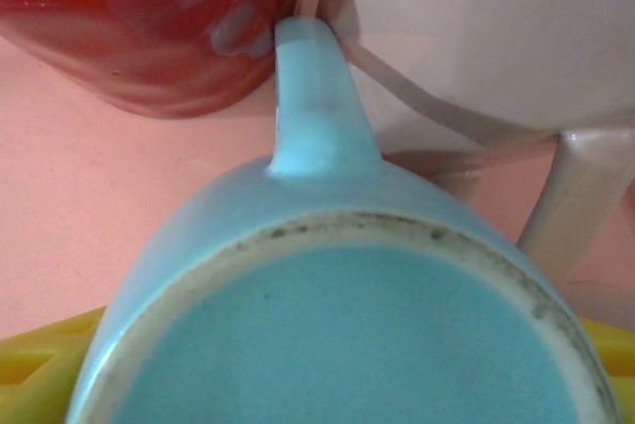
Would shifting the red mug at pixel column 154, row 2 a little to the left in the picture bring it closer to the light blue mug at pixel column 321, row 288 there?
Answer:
No.
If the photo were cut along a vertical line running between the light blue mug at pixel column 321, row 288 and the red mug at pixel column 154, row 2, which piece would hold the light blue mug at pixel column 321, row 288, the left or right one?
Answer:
Right.
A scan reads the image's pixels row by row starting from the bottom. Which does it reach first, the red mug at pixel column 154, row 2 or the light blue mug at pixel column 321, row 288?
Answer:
The light blue mug.
